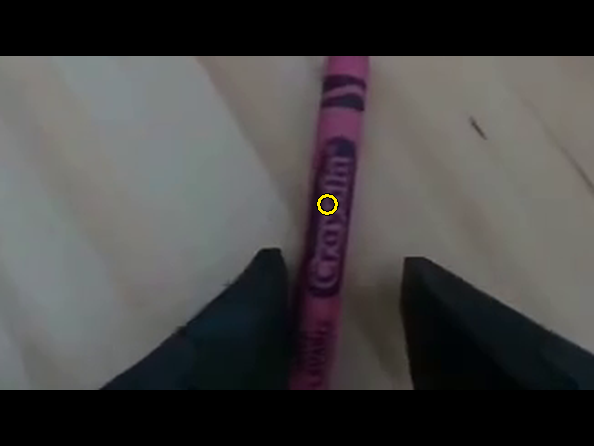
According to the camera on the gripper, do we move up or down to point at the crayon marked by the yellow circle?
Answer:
up
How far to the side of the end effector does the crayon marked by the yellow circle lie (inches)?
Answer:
0.2 inches to the left
